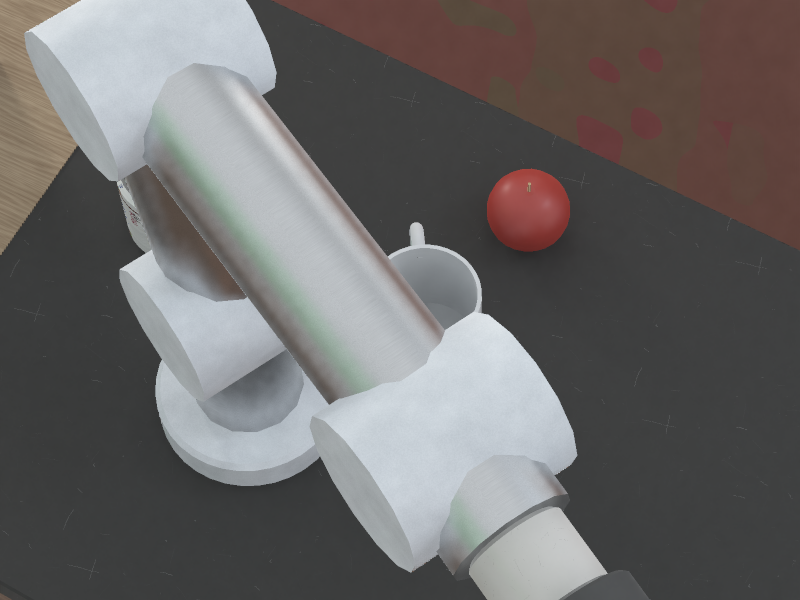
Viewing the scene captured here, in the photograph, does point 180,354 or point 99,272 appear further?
point 99,272

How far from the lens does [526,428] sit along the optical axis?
132.3cm

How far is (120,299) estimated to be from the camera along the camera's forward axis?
71.34 inches

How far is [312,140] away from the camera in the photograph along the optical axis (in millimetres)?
1875

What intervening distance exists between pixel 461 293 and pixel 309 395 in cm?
13.9

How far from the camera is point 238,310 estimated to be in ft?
5.116

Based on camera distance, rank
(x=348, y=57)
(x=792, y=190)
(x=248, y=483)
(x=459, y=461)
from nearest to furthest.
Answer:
(x=459, y=461) → (x=248, y=483) → (x=348, y=57) → (x=792, y=190)

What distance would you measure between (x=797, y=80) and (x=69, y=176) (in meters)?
0.725

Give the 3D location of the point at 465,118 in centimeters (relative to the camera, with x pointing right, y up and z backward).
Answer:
(5.2, 14.5, -188.1)

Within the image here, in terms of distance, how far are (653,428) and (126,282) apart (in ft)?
1.369

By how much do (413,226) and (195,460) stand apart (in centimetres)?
23.7

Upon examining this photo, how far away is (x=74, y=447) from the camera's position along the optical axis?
1.754 m

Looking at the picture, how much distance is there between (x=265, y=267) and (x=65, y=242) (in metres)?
0.506

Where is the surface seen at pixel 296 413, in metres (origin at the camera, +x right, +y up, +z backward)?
(-0.076, -0.083, -1.724)

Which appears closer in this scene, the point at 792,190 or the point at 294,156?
the point at 294,156

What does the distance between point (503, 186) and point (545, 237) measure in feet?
0.165

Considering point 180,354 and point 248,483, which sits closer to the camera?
point 180,354

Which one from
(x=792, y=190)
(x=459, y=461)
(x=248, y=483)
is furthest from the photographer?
(x=792, y=190)

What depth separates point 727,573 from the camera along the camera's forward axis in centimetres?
169.4

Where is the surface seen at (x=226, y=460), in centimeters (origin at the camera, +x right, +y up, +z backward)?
(-12.6, -11.6, -170.8)

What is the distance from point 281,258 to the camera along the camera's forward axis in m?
1.361

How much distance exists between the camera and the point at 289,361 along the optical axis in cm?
166.1

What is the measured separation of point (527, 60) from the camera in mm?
2427
